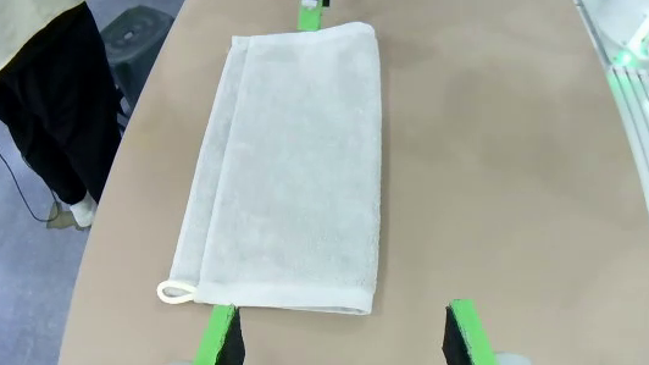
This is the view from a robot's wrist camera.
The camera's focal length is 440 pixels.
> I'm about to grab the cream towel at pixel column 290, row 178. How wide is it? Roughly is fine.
19 cm
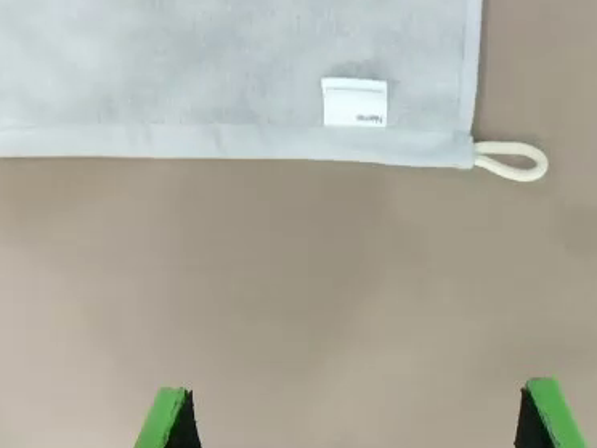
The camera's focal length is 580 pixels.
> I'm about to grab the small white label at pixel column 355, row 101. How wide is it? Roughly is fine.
3 cm
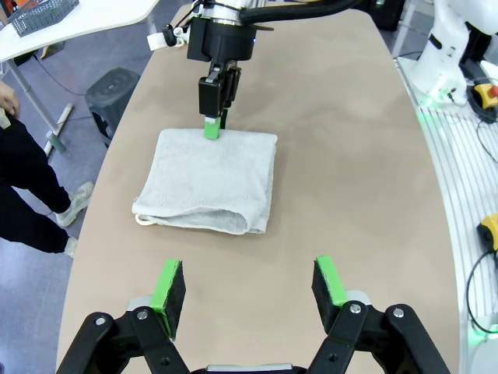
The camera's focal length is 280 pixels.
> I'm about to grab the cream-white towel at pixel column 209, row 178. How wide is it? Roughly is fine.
19 cm
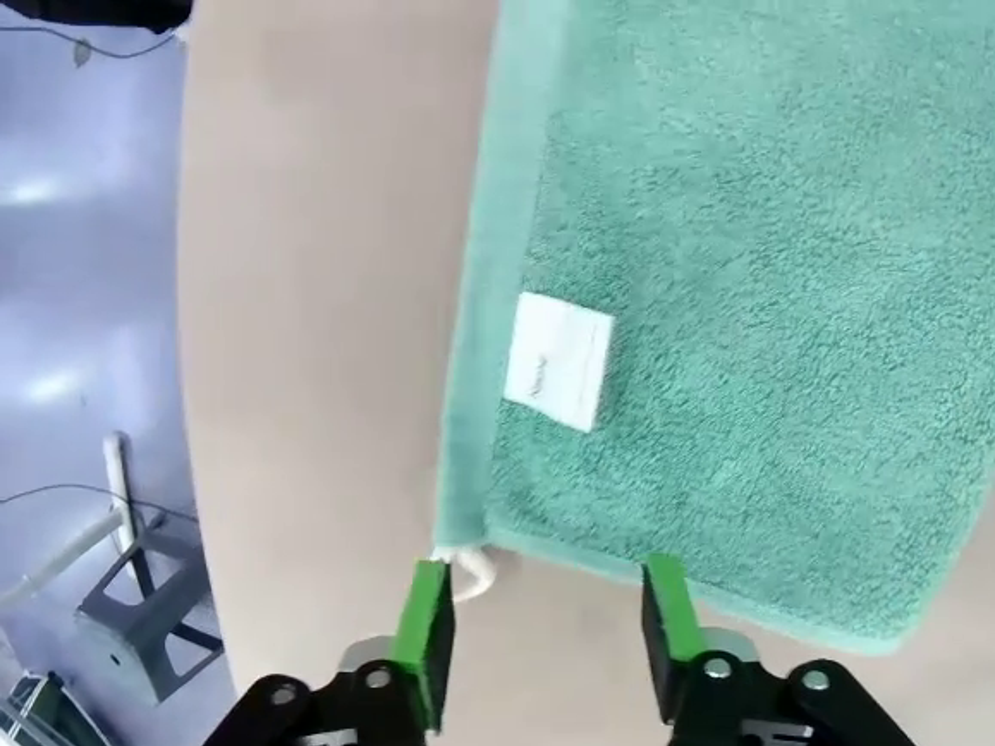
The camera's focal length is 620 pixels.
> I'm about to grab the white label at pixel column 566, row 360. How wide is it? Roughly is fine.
3 cm
